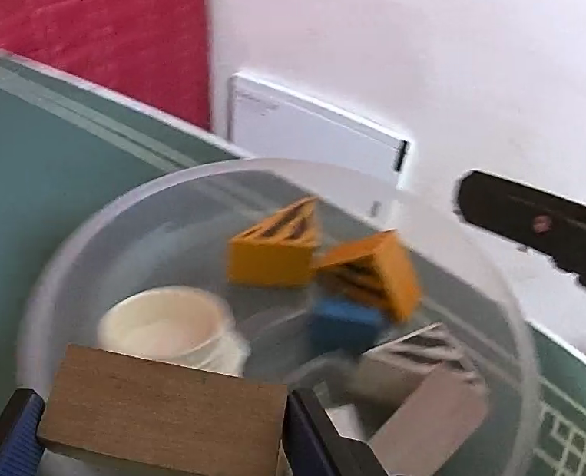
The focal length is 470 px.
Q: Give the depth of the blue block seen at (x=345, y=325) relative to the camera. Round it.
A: 21 centimeters.
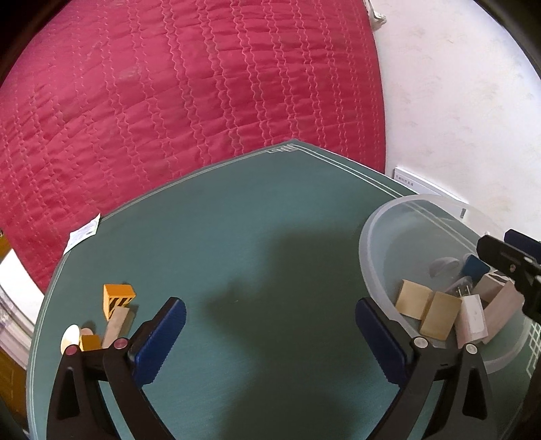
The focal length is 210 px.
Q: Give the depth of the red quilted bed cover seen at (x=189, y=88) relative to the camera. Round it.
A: 43 centimeters.
